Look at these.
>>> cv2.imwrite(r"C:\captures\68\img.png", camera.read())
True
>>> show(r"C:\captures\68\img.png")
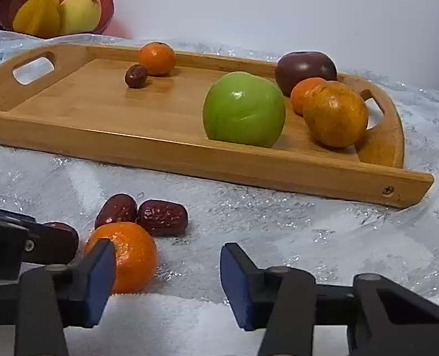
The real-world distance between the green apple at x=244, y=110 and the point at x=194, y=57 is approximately 24.2 centimeters.
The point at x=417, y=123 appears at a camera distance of 43.0 centimeters.
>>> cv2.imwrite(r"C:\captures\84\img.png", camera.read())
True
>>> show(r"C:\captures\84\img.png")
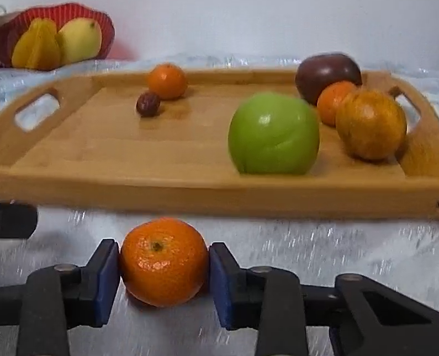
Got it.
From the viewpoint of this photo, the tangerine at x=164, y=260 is 13.1 centimeters away.
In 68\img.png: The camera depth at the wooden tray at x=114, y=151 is 27.6 centimeters.
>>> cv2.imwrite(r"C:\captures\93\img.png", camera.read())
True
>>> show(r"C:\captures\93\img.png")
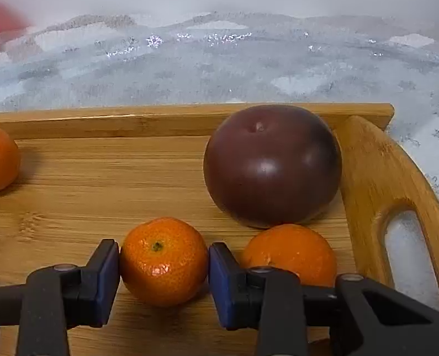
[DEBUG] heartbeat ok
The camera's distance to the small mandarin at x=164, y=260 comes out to 13.6 centimeters.
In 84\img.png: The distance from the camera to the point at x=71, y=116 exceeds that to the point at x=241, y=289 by 29.4 centimeters.
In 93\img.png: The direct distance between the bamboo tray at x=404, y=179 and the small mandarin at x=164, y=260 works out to 11.9 centimeters.
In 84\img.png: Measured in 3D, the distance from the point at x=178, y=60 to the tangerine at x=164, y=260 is 63.7 centimeters.
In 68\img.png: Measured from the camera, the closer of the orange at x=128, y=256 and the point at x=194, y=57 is the orange at x=128, y=256.
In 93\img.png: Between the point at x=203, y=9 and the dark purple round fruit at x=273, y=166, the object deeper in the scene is the point at x=203, y=9.
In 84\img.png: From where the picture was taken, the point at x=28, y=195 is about 26.2 centimeters away.
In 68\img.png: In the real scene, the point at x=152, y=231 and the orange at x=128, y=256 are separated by 4.3 centimeters, point to point.
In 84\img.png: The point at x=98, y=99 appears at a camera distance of 44.2 centimeters.
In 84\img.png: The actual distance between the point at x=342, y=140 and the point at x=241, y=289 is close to 20.8 centimeters.
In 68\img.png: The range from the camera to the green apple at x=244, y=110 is 26.6 centimeters.
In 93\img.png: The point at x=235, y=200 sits 18.5 centimeters from the camera.
